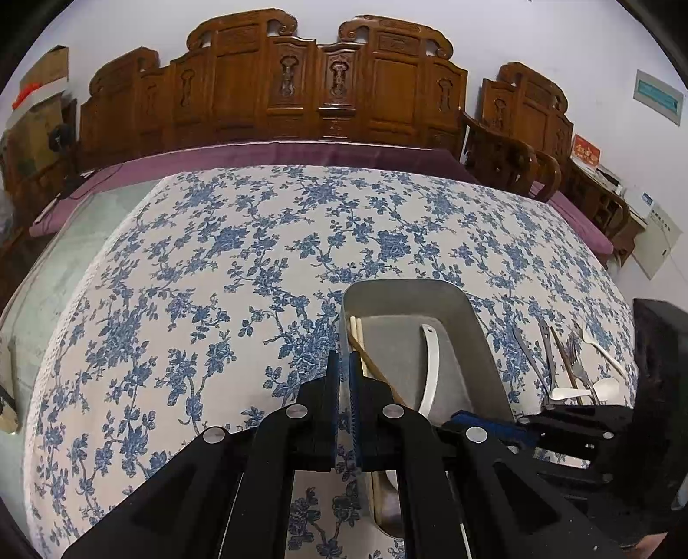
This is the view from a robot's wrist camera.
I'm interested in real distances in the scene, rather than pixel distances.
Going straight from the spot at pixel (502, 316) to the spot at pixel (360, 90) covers 1103 mm.
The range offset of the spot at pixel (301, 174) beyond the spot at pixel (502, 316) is 216 mm.
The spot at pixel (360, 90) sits 954 mm from the camera.
